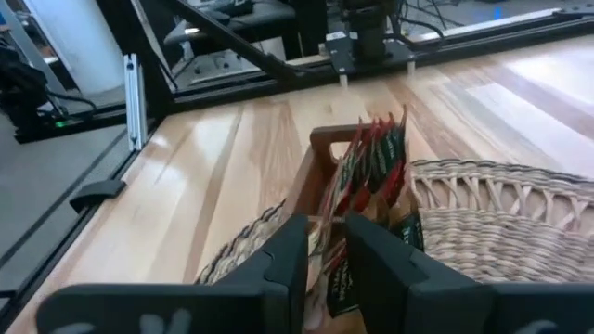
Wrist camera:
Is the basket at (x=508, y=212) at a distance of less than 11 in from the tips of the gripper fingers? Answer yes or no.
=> Yes
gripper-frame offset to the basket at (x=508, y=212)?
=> Right 5.7 in, down 2.1 in, forward 3.9 in
